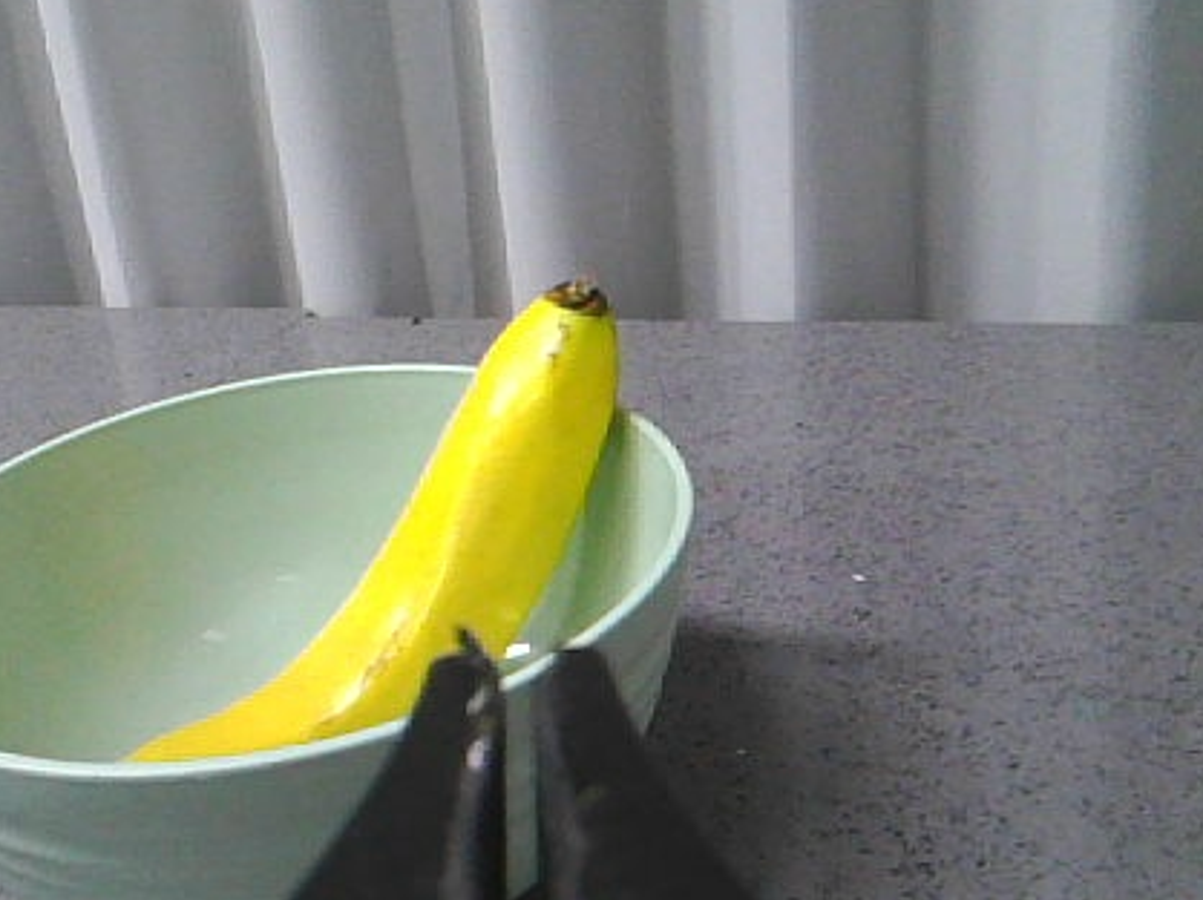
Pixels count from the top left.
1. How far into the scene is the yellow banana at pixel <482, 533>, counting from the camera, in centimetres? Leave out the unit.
36.1
